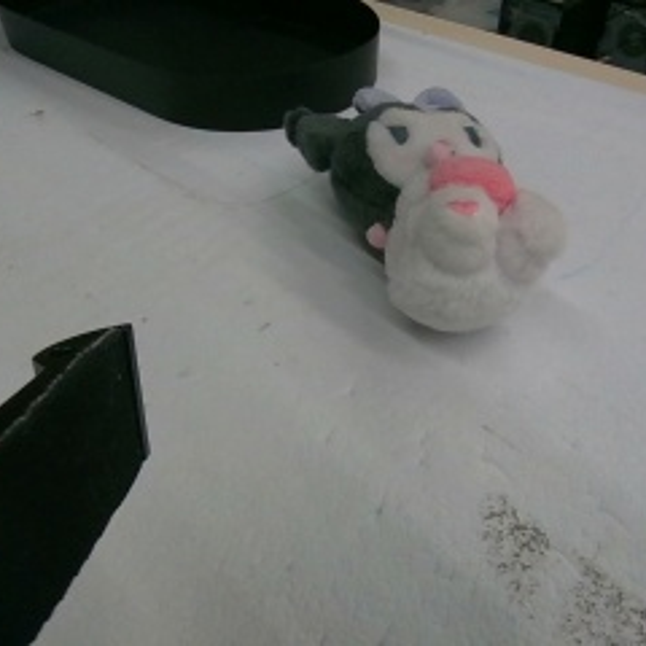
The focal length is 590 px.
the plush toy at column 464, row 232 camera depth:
6.5 inches
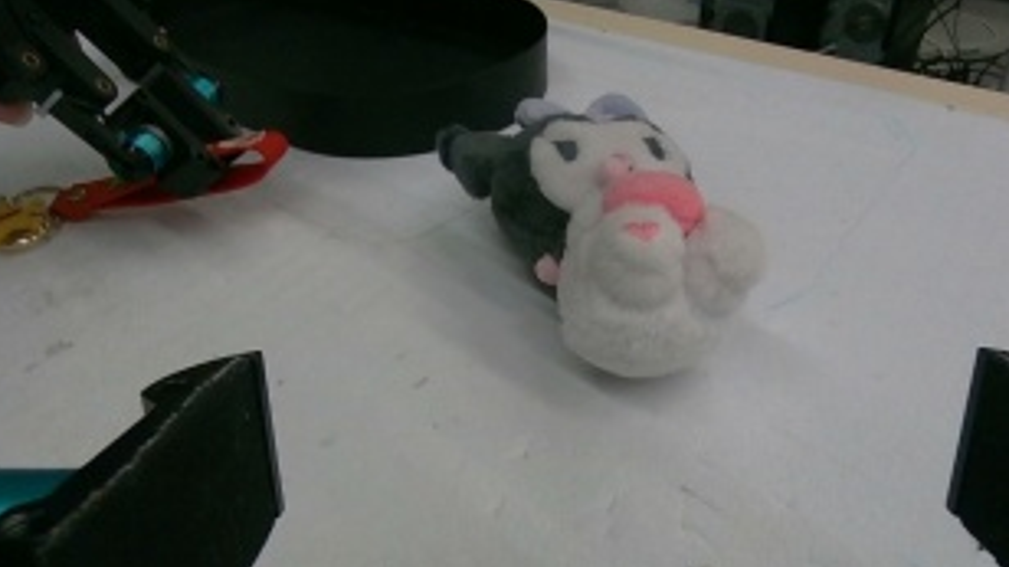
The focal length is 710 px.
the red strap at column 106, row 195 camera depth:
11.1 inches
